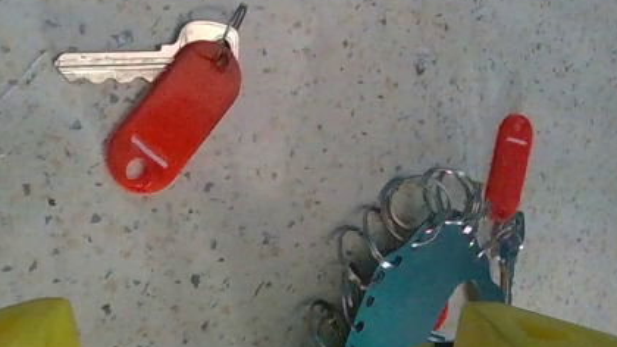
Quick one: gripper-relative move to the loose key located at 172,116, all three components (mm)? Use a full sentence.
Measured from the fingertips in the gripper frame, the loose key located at 172,116 lies 26mm to the left, 2mm up and 73mm forward.

